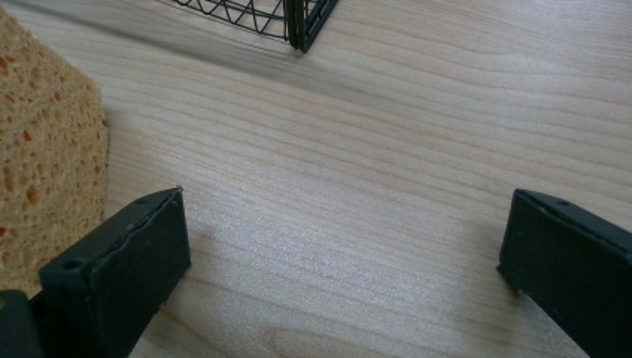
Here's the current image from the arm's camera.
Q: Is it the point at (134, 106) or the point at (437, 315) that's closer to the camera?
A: point at (437, 315)
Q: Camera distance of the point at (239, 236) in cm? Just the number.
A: 10.0
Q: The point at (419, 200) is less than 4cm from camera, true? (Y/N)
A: N
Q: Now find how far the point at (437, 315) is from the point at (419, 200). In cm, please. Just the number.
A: 3.4
